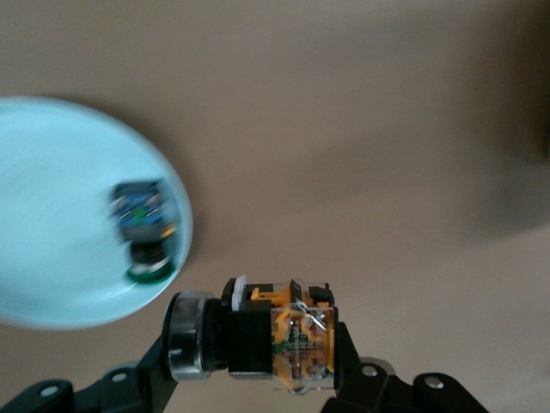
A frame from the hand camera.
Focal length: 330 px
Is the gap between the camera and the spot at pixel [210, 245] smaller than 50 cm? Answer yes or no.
Yes
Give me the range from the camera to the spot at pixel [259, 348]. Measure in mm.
126 mm
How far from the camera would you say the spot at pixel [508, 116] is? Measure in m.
0.310 m
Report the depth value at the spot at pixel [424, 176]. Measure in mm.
318 mm
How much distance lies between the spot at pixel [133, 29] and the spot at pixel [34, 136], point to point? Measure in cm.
10.0 cm
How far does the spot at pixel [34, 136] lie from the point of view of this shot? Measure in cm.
22.7 cm
